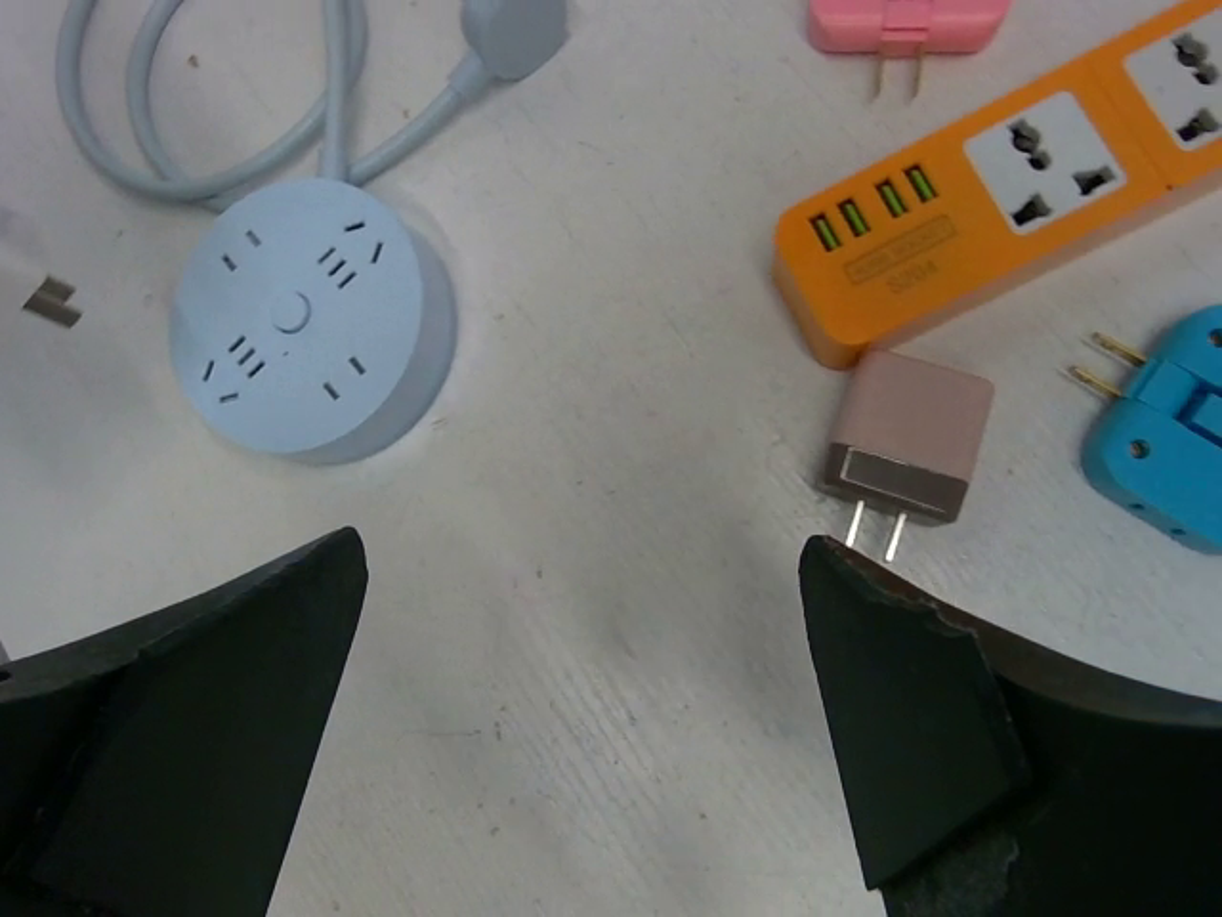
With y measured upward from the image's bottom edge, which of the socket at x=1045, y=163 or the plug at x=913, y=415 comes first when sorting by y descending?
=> the socket
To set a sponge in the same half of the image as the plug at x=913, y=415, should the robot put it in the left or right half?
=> right
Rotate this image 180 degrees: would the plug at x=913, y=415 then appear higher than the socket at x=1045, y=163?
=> yes
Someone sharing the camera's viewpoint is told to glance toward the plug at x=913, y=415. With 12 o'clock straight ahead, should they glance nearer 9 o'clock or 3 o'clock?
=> 3 o'clock
